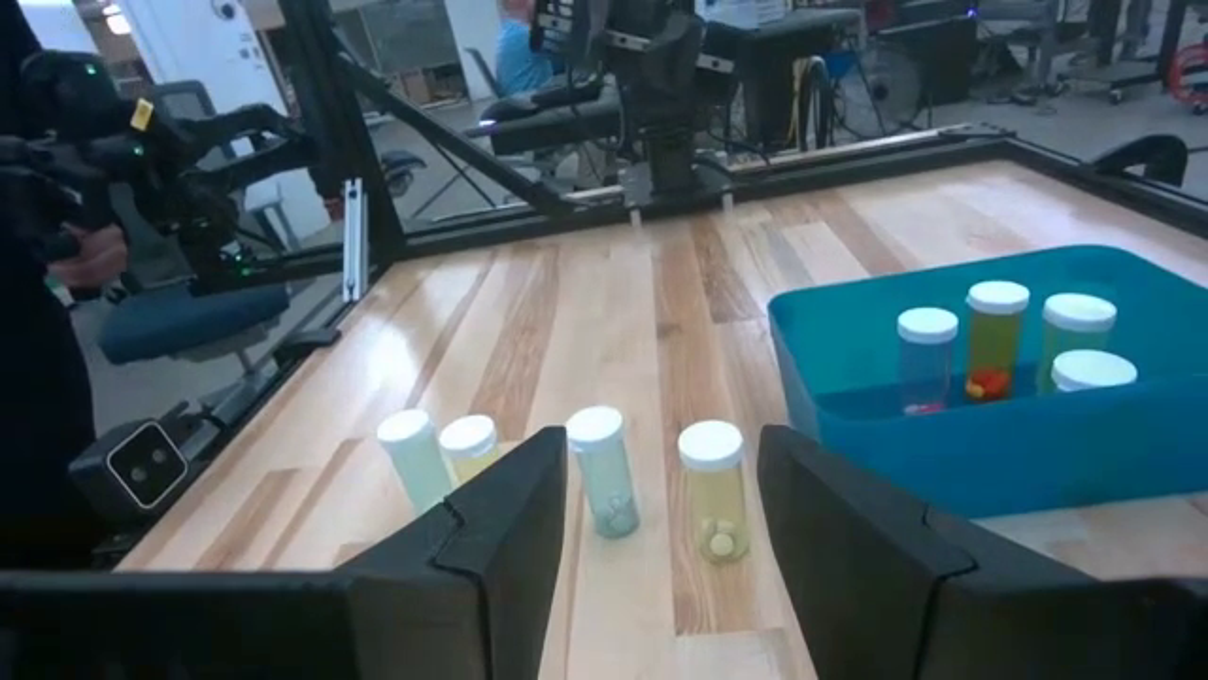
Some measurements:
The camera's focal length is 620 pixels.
open gripper how much for the pill bottle seen at (710,441)?
=> about 0.022 m
distance from camera to the pill bottle seen at (710,441)?
=> about 0.253 m
